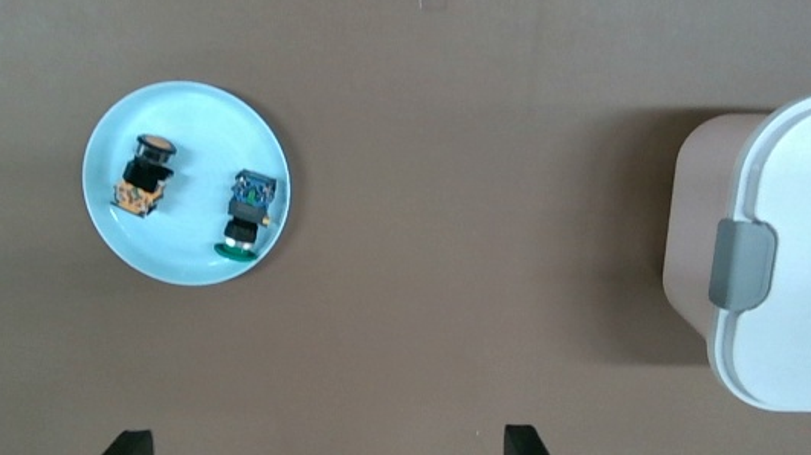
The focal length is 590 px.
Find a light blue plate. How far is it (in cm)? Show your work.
Pixel: (219, 135)
Opposite edges: (83, 183), (289, 183)
Apparent span = 289 − 83 = 206 px
Real span ≈ 18.5 cm
Depth = focal length × real span ÷ apparent span = 590 × 18.5 ÷ 206 = 53.0 cm
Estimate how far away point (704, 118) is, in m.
0.54
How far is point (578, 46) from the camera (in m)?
0.52
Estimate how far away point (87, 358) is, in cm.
58.6
